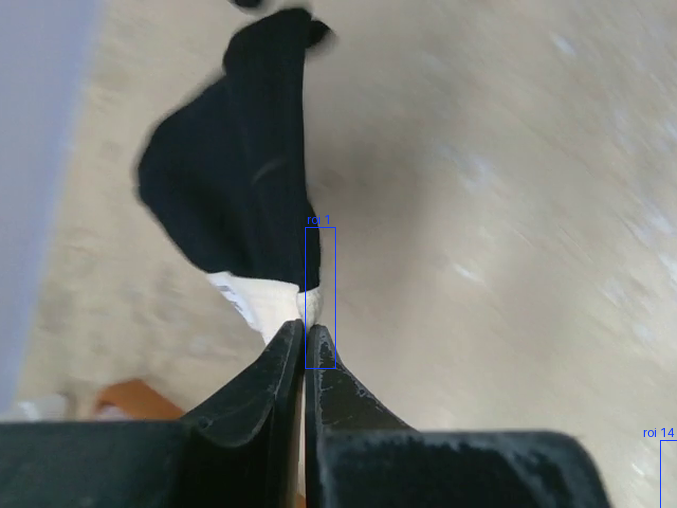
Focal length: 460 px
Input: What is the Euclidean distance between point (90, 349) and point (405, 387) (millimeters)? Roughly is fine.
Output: 349 millimeters.
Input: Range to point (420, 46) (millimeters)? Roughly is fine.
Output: 385 millimeters.
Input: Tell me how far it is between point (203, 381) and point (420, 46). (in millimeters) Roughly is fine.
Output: 367 millimeters.
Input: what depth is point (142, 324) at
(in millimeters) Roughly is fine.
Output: 472 millimeters.
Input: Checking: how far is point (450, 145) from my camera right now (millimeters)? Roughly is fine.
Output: 374 millimeters.
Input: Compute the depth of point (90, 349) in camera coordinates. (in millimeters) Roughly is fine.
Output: 495 millimeters.
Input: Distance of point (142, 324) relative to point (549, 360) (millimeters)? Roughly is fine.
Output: 386 millimeters.
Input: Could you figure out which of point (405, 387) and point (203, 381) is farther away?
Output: Point (203, 381).
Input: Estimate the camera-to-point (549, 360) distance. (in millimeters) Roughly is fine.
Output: 344 millimeters.
